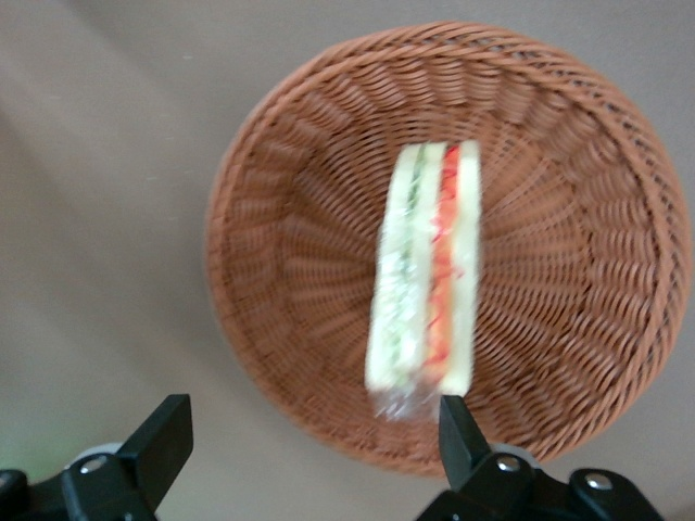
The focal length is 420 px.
Please estimate the fingertips' distance from the basket at pixel <565, 164>. Report lengths in millimetres. A rough figure will do. Number only. 209
Is the tool tip left of the sandwich at pixel <426, 272>? Yes or no? Yes.
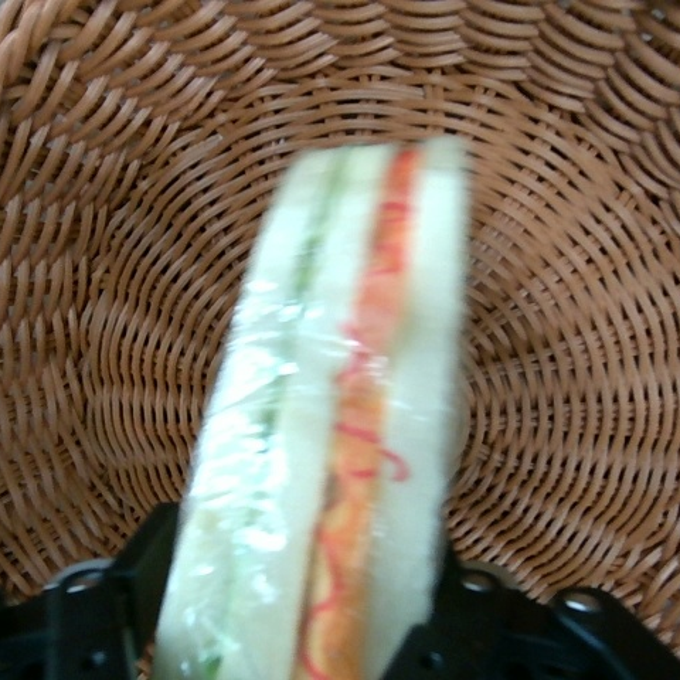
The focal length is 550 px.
Please estimate the fingertips' distance from the sandwich at pixel <336, 425>. Report lengths in millimetres. A rough figure will do. Number only. 55
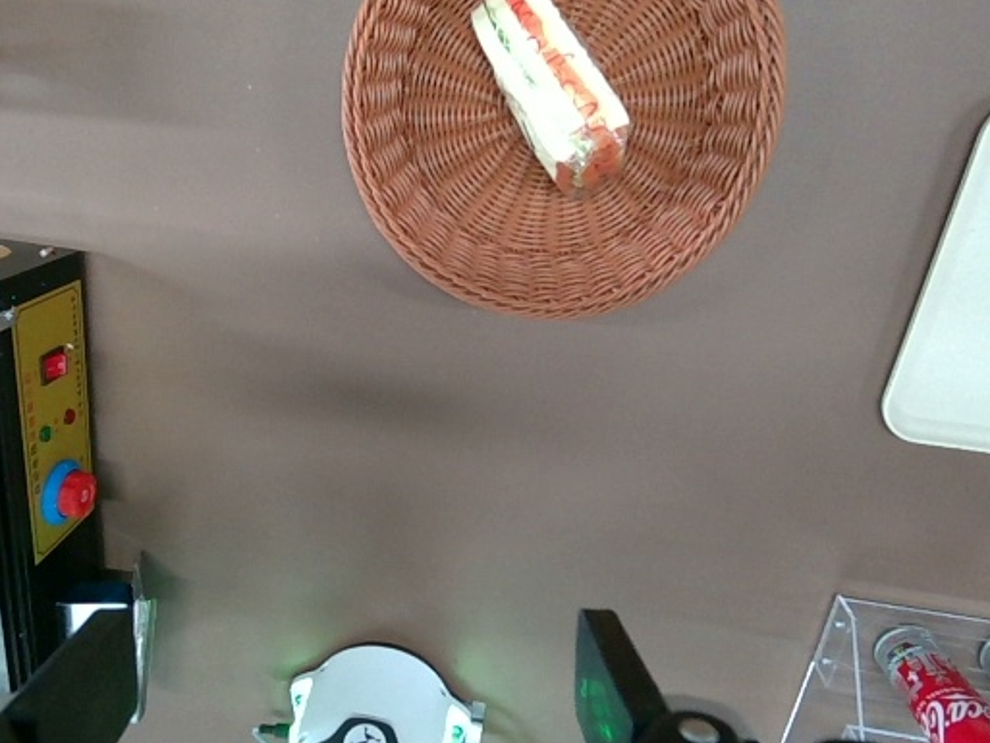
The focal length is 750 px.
Please estimate the fingertips' distance from the sandwich at pixel <552, 76>. Report lengths in millimetres. A rough figure will do. Number only. 395
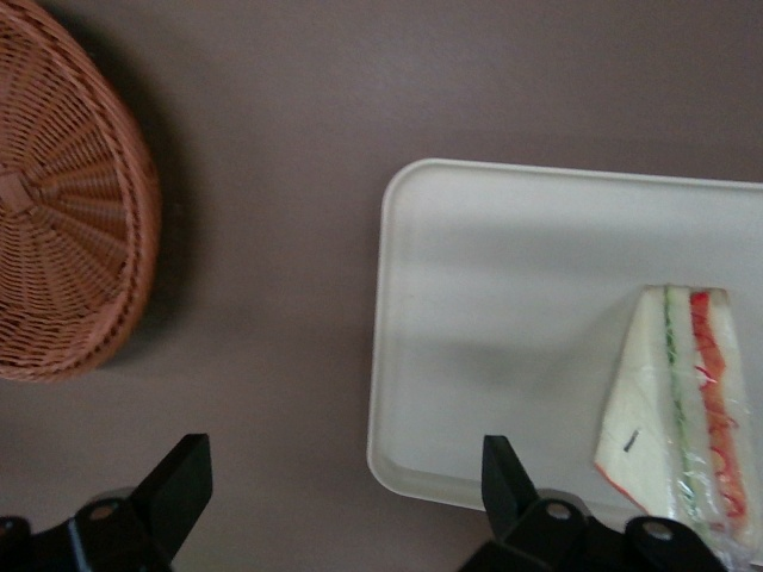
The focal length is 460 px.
Please estimate the fingertips' distance from the sandwich at pixel <682, 406>. Report lengths in millimetres. A rough figure will do. Number only. 214
